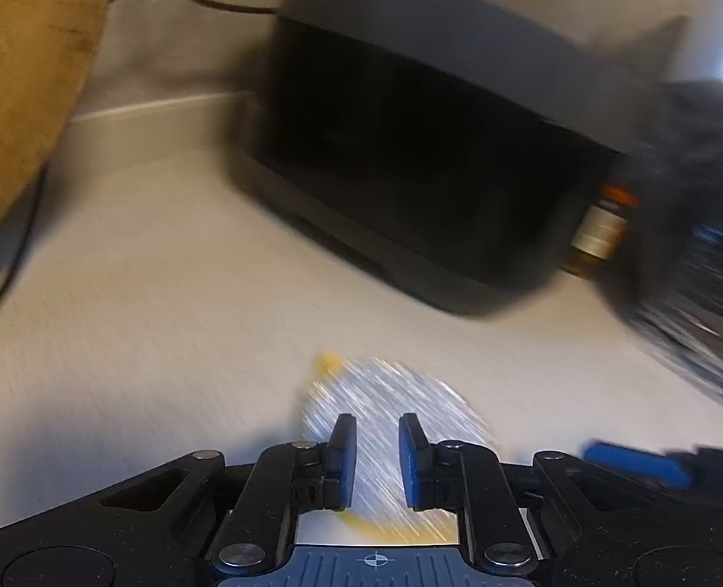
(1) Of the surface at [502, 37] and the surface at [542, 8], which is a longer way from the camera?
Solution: The surface at [542, 8]
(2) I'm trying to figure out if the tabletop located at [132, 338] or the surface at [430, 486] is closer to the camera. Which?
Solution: The surface at [430, 486]
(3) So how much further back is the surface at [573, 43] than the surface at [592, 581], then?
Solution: 17.7 cm
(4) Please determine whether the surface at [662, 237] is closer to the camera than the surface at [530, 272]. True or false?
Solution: False
